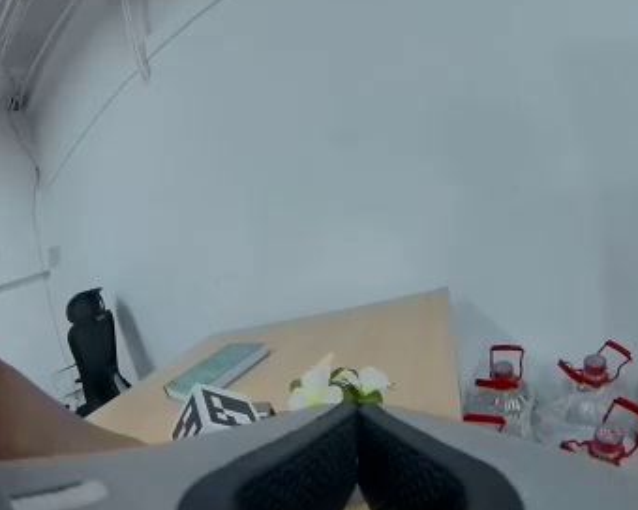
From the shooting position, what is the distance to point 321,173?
921mm

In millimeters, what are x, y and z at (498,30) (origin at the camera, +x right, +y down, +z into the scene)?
(502, -675, 615)

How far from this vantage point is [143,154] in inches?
49.62

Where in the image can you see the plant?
(340, 389)

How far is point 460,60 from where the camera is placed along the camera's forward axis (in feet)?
2.240

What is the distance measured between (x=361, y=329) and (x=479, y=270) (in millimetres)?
405

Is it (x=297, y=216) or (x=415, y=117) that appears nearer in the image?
(x=415, y=117)

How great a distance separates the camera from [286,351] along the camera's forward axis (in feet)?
2.444

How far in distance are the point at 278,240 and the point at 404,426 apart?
97.5cm

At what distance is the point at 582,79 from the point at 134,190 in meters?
1.862

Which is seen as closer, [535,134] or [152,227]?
[535,134]

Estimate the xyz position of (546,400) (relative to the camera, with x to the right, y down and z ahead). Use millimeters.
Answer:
(602, 393, 563)

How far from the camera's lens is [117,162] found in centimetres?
135.8

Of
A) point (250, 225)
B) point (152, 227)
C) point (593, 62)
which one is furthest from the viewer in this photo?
point (152, 227)

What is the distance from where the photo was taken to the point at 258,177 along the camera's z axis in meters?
1.023

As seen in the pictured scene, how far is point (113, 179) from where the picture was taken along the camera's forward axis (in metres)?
1.395

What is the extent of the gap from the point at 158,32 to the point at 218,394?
164.2cm

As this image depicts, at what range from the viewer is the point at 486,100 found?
0.677 meters
